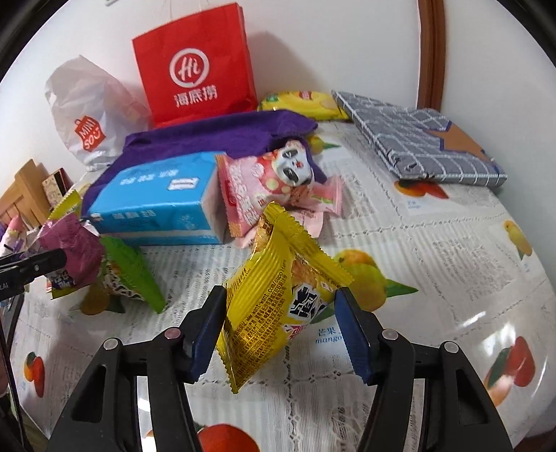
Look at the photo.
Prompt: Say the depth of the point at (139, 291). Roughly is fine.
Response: 14 centimetres

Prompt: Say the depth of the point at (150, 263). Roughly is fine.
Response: 19 centimetres

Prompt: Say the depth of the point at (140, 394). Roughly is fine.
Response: 10 centimetres

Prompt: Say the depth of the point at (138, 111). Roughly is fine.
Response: 39 centimetres

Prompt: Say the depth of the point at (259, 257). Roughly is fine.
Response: 9 centimetres

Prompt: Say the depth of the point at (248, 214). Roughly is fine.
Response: 18 centimetres

